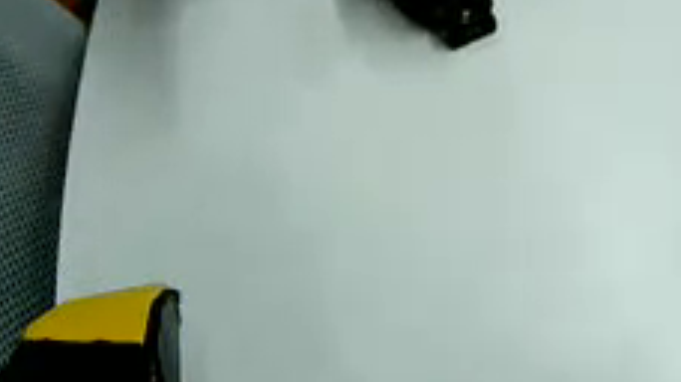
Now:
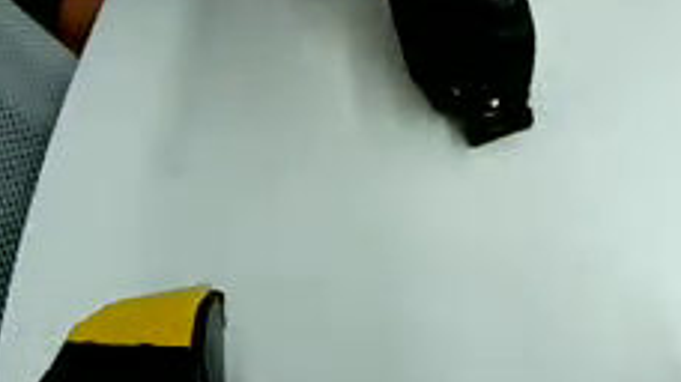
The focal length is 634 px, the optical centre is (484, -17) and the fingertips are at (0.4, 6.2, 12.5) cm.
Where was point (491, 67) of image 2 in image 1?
out of view
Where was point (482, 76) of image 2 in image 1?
out of view
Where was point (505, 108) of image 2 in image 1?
[475, 17]
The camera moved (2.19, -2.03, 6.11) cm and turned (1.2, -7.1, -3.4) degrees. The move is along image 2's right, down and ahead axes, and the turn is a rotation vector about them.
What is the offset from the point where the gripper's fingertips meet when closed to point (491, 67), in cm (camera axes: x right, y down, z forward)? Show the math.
Match in image 1: out of view, so can't triangulate
Depth ~ 21.2 cm
Right of the camera = (x - centre x) * depth / focal length = (491 - 484) * 21.2 / 634 = 0.2 cm
Down from the camera = (y - centre y) * depth / focal length = (67 - (-17)) * 21.2 / 634 = 2.8 cm
From the fingertips = (right, down, depth) - fingertips = (0.2, 2.8, 21.2) - (0.4, 6.2, 12.5) = (-0.2, -3.4, 8.7) cm
If I closed now, would that point be between the fingertips? no
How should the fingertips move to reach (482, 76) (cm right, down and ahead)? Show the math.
Match in image 1: out of view, so can't triangulate
Depth ~ 21.2 cm
Right of the camera = (x - centre x) * depth / focal length = (482 - 484) * 21.2 / 634 = -0.1 cm
Down from the camera = (y - centre y) * depth / focal length = (76 - (-17)) * 21.2 / 634 = 3.1 cm
From the fingertips = (right, down, depth) - fingertips = (-0.1, 3.1, 21.2) - (0.4, 6.2, 12.5) = (-0.5, -3.1, 8.7) cm
If I closed now, would that point be between the fingertips? no
